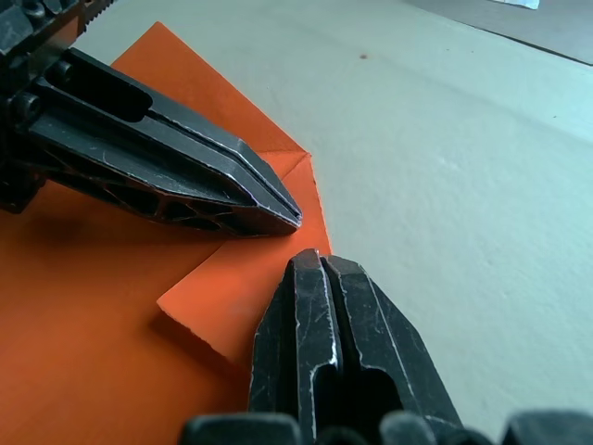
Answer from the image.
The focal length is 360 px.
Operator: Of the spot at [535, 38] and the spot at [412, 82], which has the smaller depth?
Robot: spot at [412, 82]
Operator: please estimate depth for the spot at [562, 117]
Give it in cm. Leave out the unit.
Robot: 14.6
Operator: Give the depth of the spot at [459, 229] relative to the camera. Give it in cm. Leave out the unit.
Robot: 11.4
